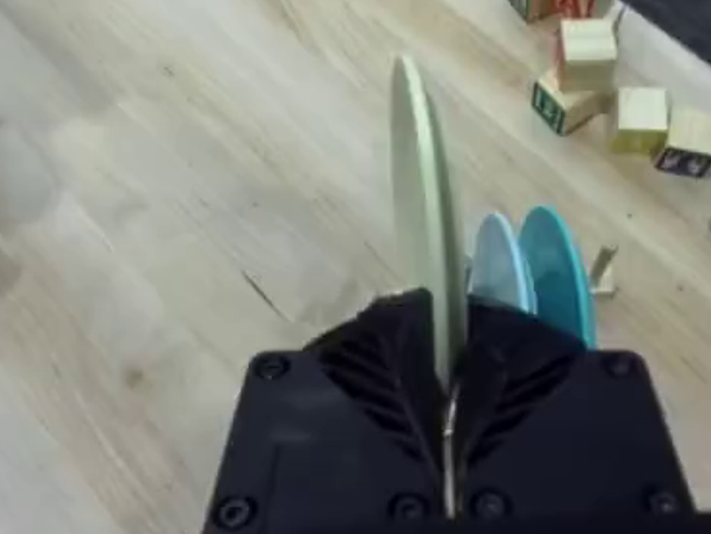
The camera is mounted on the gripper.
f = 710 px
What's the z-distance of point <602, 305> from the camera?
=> approximately 39.8 centimetres
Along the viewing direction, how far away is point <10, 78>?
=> approximately 50.8 centimetres
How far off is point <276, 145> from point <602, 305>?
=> approximately 22.8 centimetres
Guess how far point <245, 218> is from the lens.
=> approximately 44.7 centimetres
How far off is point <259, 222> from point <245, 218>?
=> approximately 0.9 centimetres
